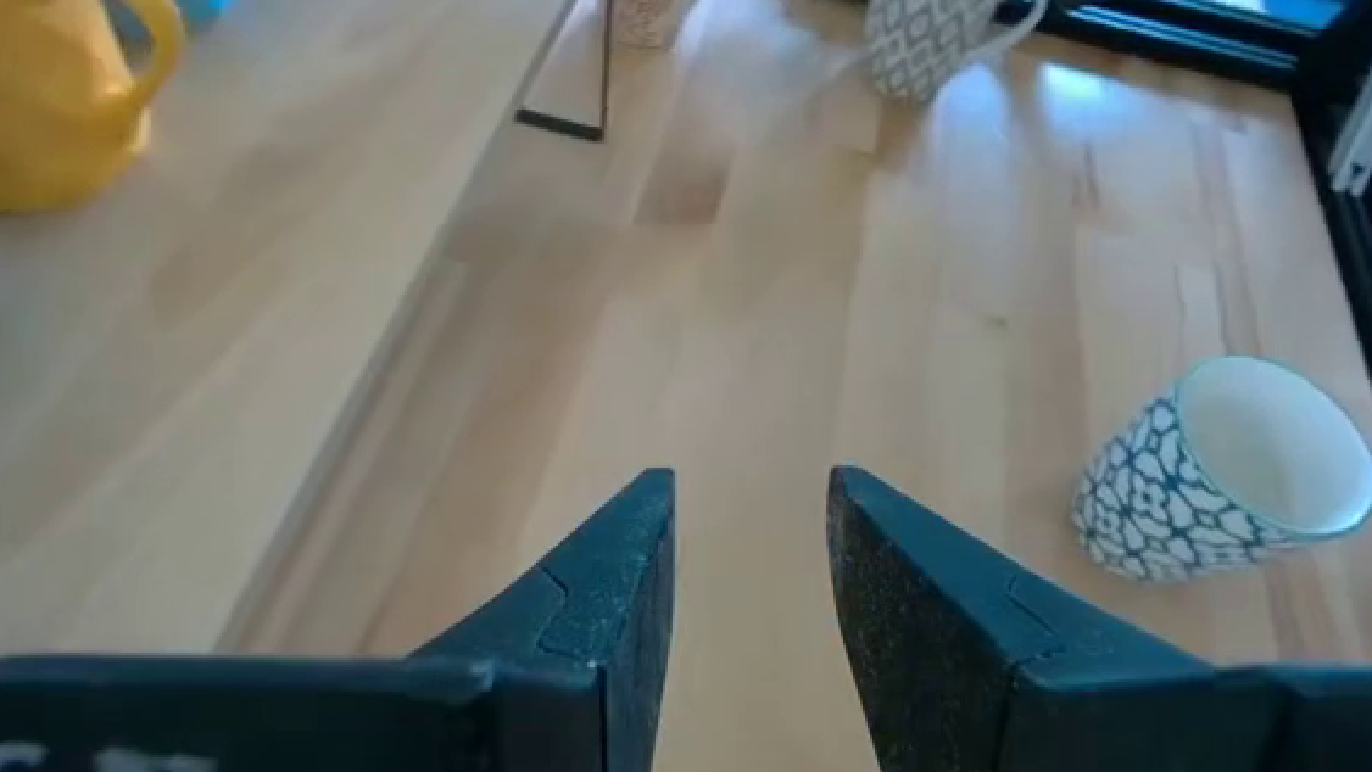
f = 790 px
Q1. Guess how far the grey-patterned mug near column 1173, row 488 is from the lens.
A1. approx. 335 millimeters

